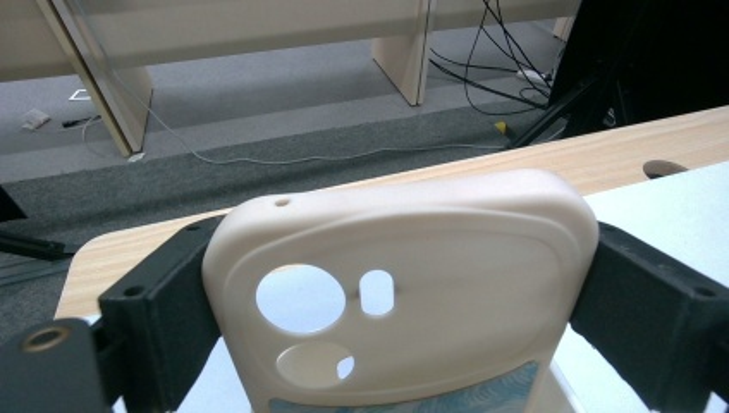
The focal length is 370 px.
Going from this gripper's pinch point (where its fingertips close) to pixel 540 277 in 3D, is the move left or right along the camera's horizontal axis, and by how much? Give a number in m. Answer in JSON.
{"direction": "right", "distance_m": 0.029}

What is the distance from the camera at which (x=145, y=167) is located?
1.417 meters

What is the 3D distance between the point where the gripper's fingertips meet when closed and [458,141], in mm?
1479

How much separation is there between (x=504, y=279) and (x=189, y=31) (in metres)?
1.489

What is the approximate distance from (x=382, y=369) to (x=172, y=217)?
131.9 cm

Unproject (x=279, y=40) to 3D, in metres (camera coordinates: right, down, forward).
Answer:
(-0.315, -0.622, 1.387)

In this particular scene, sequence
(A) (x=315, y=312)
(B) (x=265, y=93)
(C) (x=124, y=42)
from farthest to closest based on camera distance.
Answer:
1. (B) (x=265, y=93)
2. (C) (x=124, y=42)
3. (A) (x=315, y=312)

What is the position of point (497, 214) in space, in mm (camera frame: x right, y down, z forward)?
(26, 1, 73)

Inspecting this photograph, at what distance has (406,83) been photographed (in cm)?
170.5

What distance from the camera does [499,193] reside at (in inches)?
2.92

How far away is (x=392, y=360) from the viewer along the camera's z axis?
0.086 metres

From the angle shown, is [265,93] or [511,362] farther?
[265,93]

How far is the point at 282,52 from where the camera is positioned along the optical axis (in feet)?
7.009

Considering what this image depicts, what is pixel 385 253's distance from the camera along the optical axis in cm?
7.4

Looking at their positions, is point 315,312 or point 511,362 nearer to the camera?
point 511,362

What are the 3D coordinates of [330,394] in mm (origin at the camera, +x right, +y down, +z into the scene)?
(-8, 45, 89)

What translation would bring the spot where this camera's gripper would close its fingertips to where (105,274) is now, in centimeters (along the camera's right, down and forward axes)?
(-21.5, 4.6, 18.1)

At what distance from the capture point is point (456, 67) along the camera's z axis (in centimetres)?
197.1

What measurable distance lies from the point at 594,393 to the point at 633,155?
0.292 meters

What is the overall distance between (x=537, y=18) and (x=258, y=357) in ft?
6.116

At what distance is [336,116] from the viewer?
166.1cm

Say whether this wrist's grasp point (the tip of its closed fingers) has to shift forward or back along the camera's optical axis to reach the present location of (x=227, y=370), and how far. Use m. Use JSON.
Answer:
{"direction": "forward", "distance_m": 0.113}

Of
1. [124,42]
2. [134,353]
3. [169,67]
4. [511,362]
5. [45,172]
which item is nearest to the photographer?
[134,353]

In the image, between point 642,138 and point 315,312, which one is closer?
point 315,312

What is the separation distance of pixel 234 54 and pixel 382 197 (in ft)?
4.918

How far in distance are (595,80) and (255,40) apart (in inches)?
46.90

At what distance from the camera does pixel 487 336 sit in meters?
0.087
